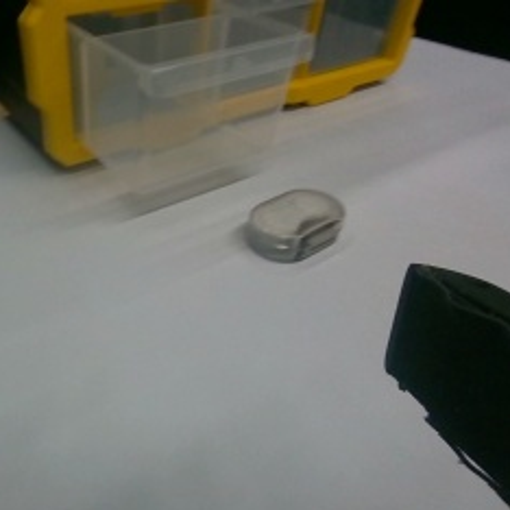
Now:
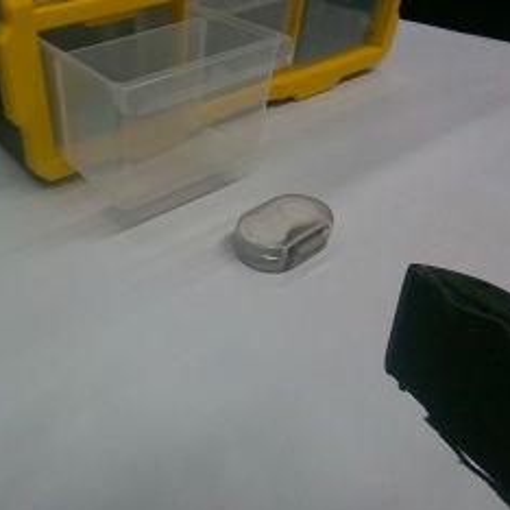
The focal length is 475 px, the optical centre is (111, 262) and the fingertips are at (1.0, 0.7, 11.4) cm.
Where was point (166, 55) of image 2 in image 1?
[188, 49]
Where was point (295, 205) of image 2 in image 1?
[308, 200]
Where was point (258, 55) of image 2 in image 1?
[279, 49]
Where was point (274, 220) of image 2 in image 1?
[288, 212]
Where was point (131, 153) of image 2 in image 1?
[150, 144]
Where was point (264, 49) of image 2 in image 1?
[286, 44]
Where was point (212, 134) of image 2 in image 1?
[229, 130]
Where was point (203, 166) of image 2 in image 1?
[220, 160]
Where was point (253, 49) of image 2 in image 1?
[275, 43]
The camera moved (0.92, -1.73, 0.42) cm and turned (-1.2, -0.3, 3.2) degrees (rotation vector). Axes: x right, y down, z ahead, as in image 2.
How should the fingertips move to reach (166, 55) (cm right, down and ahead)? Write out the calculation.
Match in image 1: (188, 49)
Lens distortion: small
With the camera's turn undone = (188, 49) rotated by (1.2, 0.3, -3.2) degrees = (179, 33)
Parallax in y = 33 − 55 = -22 px
Pixels from centre = 33 − 262 = -229 px
Depth = (focal length × move down − pixels from centre × move ahead) / parallax = (475 × (-1.73) − (-229) × 0.42) / (-22) = (-821.75 − (-96.18)) / (-22) = -725.57 / (-22) = 33.0 cm
Right of the camera = (x − centre x) × depth / focal length = (166 − 111) × 33.0 / 475 = 3.8 cm
Down from the camera = (y − centre y) × depth / focal length = (55 − 262) × 33.0 / 475 = -14.4 cm
From the fingertips = (right, down, depth) − fingertips = (3.8, -14.4, 33.0) − (1.0, 0.7, 11.4) = (2.8, -15.1, 21.6) cm
Between the fingers? no
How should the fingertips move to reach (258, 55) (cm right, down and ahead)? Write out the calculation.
Match in image 1: (279, 49)
Lens distortion: small
With the camera's turn undone = (279, 49) rotated by (1.2, 0.3, -3.2) degrees = (271, 27)
Parallax in y = 27 − 55 = -28 px
Pixels from centre = 27 − 262 = -235 px
Depth = (focal length × move down − pixels from centre × move ahead) / parallax = (475 × (-1.73) − (-235) × 0.42) / (-28) = (-821.75 − (-98.7)) / (-28) = -723.05 / (-28) = 25.8 cm
Right of the camera = (x − centre x) × depth / focal length = (258 − 111) × 25.8 / 475 = 8.0 cm
Down from the camera = (y − centre y) × depth / focal length = (55 − 262) × 25.8 / 475 = -11.2 cm
From the fingertips = (right, down, depth) − fingertips = (8.0, -11.2, 25.8) − (1.0, 0.7, 11.4) = (7.0, -11.9, 14.4) cm
Between the fingers? no
